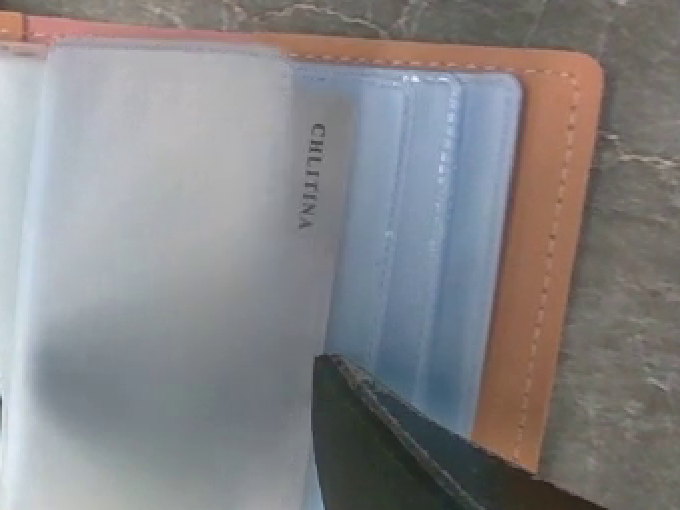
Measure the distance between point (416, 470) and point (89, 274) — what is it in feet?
0.25

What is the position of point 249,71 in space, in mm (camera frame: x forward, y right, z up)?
(147, -16, 31)

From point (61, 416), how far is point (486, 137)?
8.7 centimetres

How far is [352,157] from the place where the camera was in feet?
0.49

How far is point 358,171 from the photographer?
149 mm

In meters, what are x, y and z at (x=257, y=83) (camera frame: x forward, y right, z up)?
(0.147, -0.014, 0.029)

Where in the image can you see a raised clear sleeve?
(167,251)

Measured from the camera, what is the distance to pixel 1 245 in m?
0.15

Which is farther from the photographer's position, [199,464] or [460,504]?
[199,464]

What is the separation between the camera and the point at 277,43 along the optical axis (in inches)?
6.21

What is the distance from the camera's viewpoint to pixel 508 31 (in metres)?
0.16

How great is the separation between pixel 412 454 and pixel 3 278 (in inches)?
3.46

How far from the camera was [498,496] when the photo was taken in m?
0.09

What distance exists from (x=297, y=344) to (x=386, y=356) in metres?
0.01

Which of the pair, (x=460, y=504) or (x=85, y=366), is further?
(x=85, y=366)

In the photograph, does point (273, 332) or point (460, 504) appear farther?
point (273, 332)

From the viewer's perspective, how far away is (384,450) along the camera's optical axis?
10.5 cm

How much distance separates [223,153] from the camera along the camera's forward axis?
146 mm
